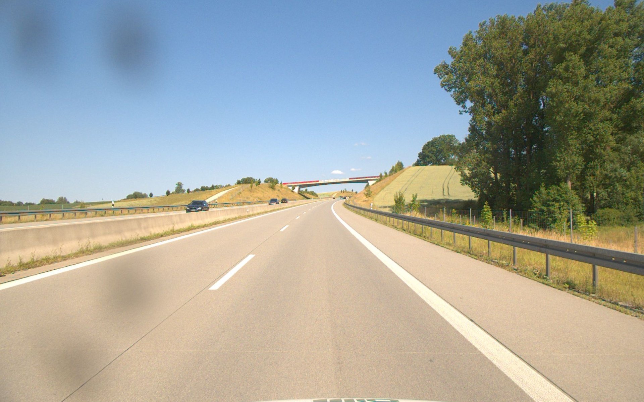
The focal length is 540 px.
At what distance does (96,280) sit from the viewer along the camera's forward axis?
1026 centimetres

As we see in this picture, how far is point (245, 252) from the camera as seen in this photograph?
52.0 ft

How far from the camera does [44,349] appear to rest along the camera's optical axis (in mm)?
5527

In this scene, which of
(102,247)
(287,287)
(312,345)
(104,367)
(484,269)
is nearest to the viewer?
(104,367)

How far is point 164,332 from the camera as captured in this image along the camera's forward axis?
20.3 feet

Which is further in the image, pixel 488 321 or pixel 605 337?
pixel 488 321

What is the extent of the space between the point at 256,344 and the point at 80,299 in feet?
12.6

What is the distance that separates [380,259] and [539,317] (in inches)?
275

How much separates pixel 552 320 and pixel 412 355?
266 cm

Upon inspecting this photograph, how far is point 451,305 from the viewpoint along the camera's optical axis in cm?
814

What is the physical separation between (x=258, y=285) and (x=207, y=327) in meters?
3.24

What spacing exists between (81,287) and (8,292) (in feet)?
3.55

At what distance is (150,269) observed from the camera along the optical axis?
1196 centimetres

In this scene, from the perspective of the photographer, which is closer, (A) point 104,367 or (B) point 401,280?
(A) point 104,367

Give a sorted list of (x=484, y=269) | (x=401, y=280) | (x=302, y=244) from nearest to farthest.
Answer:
(x=401, y=280), (x=484, y=269), (x=302, y=244)

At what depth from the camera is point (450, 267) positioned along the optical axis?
42.2 ft

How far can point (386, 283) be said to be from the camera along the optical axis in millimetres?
10219

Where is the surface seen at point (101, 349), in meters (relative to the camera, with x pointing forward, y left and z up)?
(5.50, 2.29, -1.47)

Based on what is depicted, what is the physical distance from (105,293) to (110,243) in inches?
338

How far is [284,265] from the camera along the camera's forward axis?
12.9m

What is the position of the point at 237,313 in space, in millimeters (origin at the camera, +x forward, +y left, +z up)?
(7326, 1208, -1497)

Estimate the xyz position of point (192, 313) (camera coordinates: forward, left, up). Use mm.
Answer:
(7350, 1830, -1495)

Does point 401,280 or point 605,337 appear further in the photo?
point 401,280
